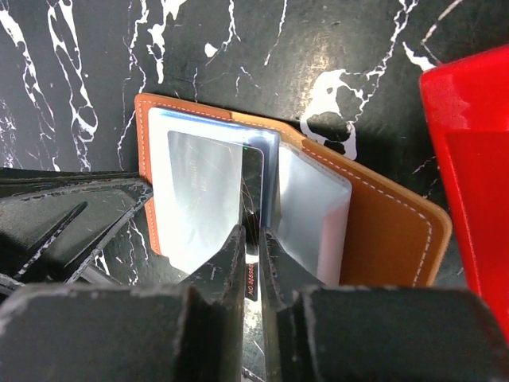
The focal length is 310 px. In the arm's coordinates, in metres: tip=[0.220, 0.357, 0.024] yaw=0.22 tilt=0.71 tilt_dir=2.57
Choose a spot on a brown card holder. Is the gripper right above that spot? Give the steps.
Brown card holder: at (377, 250)
Where the gripper would land: (253, 234)
Error right in the picture ≈ 0.057 m
Error up in the picture ≈ 0.016 m, after correcting for the viewing angle (in raw pixels, the point is below the landing spot)
Picture right, in the arm's axes = (cos(yaw), sin(yaw)) = (cos(0.22), sin(0.22)) = (0.976, 0.218)
Picture up, in the arm's axes = (-sin(yaw), cos(yaw)) = (-0.218, 0.976)
Move = error right · picture right + error up · picture up = 0.057 · (0.976, 0.218) + 0.016 · (-0.218, 0.976) = (0.052, 0.028) m
New position = tip + move = (0.220, 0.357) + (0.052, 0.028) = (0.272, 0.385) m
Length of the move = √(0.052² + 0.028²) = 0.059 m
Lined up (within 0.02 m)? 0.059 ≥ 0.02, so no
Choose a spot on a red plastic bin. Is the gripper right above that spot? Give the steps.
Red plastic bin: at (465, 91)
Where the gripper would land: (253, 234)
Error right in the picture ≈ 0.071 m
Error up in the picture ≈ 0.070 m
Picture right, in the arm's axes = (cos(yaw), sin(yaw)) = (cos(0.22), sin(0.22)) = (0.976, 0.218)
Picture up, in the arm's axes = (-sin(yaw), cos(yaw)) = (-0.218, 0.976)
Move = error right · picture right + error up · picture up = 0.071 · (0.976, 0.218) + 0.070 · (-0.218, 0.976) = (0.054, 0.084) m
New position = tip + move = (0.220, 0.357) + (0.054, 0.084) = (0.274, 0.441) m
Length of the move = √(0.054² + 0.084²) = 0.100 m
Lined up (within 0.02 m)? 0.100 ≥ 0.02, so no
